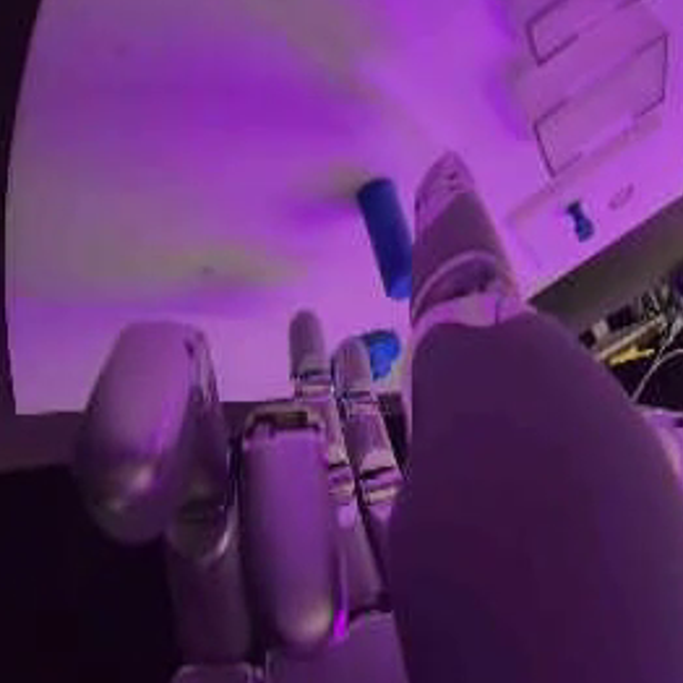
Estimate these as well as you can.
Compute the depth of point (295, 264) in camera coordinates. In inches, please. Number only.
7.1
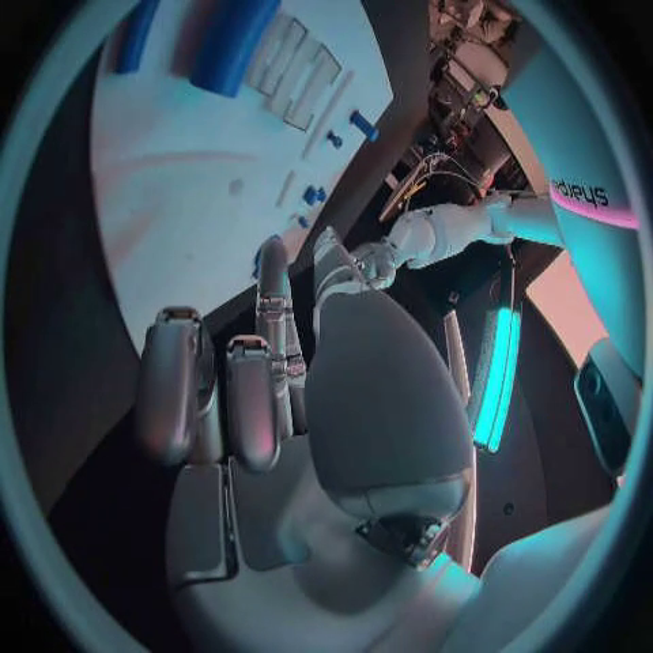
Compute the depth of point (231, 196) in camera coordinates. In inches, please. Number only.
6.4
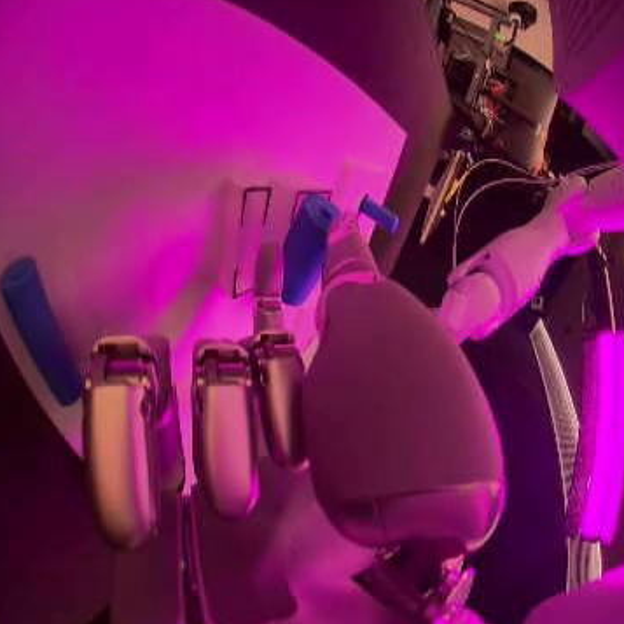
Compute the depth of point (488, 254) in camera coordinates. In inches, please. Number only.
13.5
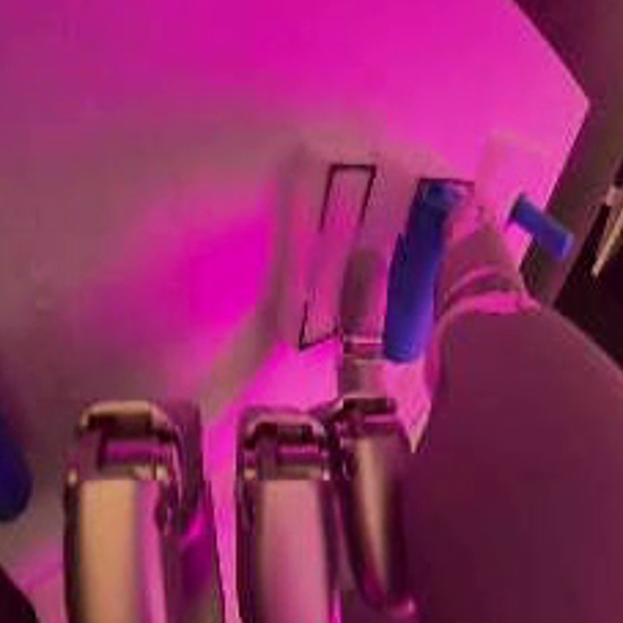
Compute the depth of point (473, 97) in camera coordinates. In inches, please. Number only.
5.6
